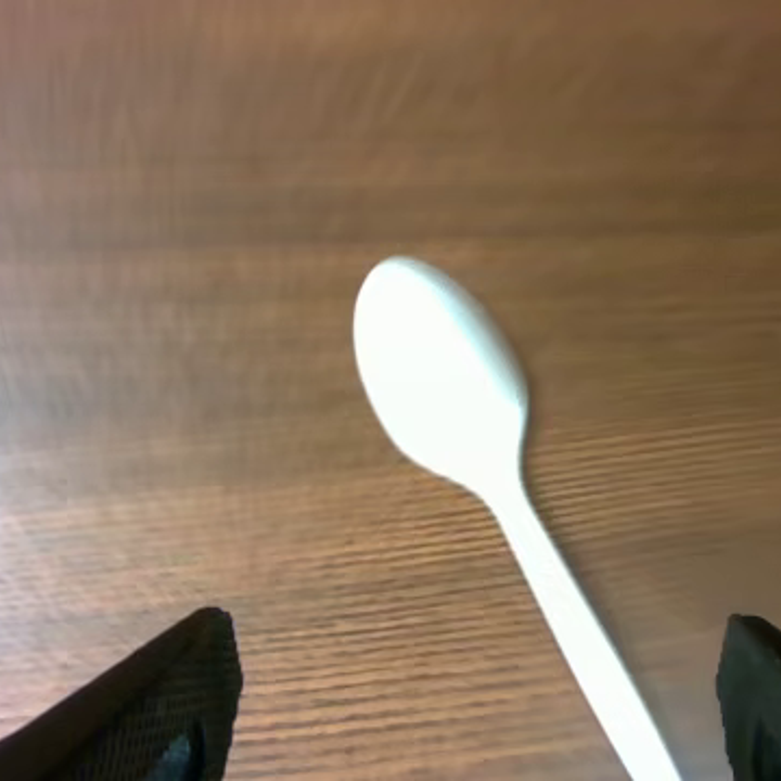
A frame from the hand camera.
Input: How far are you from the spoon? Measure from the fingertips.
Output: around 10.1 cm
